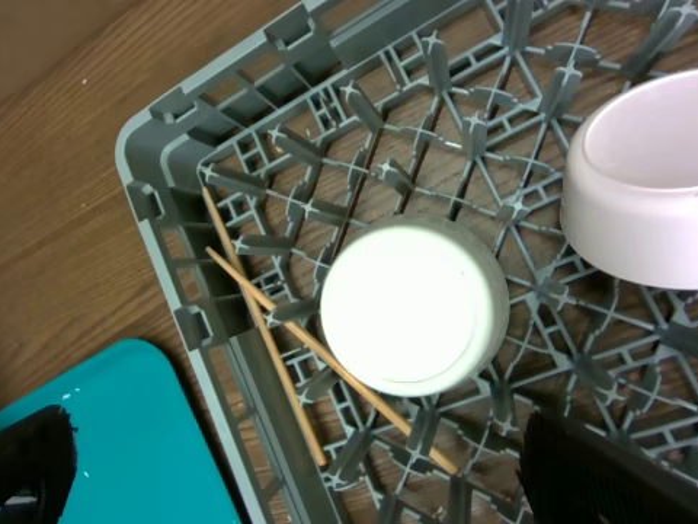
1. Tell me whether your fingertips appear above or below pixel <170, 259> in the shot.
below
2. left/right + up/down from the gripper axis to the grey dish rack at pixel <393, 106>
right: 7.1 centimetres and up: 2.8 centimetres
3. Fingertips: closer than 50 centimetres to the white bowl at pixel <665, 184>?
yes
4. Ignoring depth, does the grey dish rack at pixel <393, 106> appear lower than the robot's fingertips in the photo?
no
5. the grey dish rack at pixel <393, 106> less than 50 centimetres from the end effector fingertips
yes
